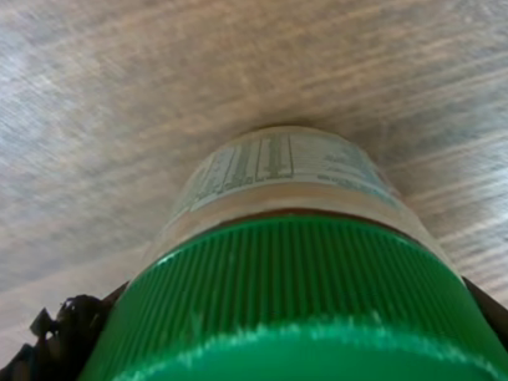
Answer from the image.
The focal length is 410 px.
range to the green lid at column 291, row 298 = 5.3 centimeters
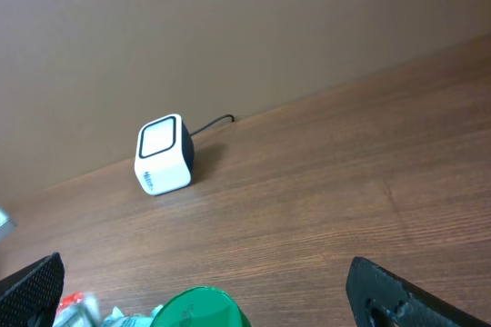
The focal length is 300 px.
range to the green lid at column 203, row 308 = 18.7 centimeters
